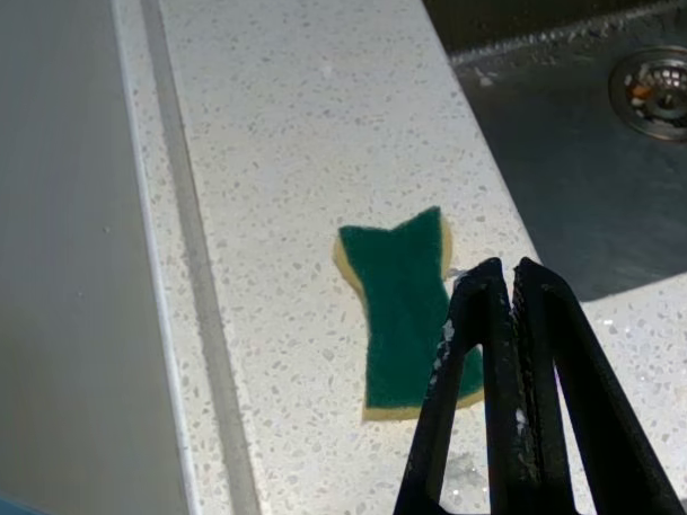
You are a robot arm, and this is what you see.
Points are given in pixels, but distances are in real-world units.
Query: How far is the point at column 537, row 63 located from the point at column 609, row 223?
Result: ~0.198 meters
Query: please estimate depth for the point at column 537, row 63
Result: ~0.728 meters
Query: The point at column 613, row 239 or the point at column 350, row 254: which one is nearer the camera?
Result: The point at column 350, row 254
